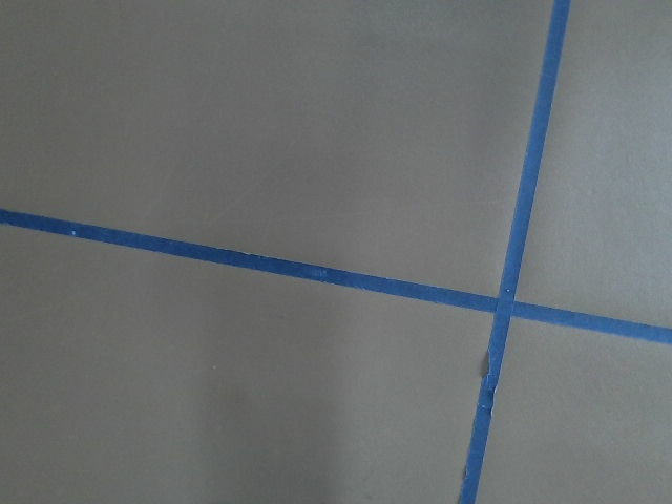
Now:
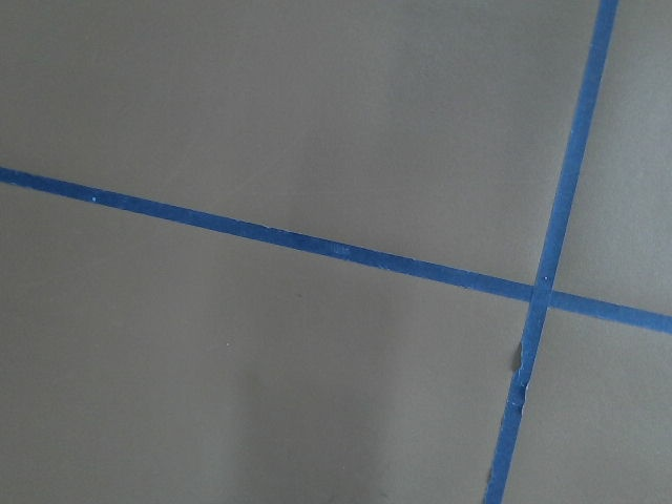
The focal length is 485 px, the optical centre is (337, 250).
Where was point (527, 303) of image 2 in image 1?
[492, 314]
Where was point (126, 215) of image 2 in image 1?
[108, 248]
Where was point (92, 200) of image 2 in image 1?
[72, 233]
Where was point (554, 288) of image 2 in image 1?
[516, 299]
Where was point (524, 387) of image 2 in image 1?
[492, 391]
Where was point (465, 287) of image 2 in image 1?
[435, 302]
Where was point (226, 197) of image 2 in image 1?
[205, 227]
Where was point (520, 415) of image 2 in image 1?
[490, 416]
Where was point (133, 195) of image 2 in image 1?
[114, 228]
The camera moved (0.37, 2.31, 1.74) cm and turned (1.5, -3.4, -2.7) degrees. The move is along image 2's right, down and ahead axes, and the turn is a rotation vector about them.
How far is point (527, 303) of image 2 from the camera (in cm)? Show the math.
In image 1: (492, 314)
Lens distortion: small
Without the rotation = (492, 314) rotated by (-1.5, 3.4, 2.7) degrees = (521, 337)
Shift in y = 337 − 303 = 34 px
Pixels from centre = 337 − 250 = 87 px
Depth = (focal length × move down − pixels from centre × move ahead) ÷ shift = (485 × 2.31 − 87 × 1.74) ÷ 34 = (1120.35 − 151.38) ÷ 34 = 968.97 ÷ 34 = 28.5 cm
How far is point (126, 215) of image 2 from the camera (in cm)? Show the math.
In image 1: (108, 248)
Lens distortion: small
Without the rotation = (108, 248) rotated by (-1.5, 3.4, 2.7) degrees = (142, 251)
Shift in y = 251 − 215 = 36 px
Pixels from centre = 251 − 250 = 1 px
Depth = (focal length × move down − pixels from centre × move ahead) ÷ shift = (485 × 2.31 − 1 × 1.74) ÷ 36 = (1120.35 − 1.74) ÷ 36 = 1118.61 ÷ 36 = 31.1 cm
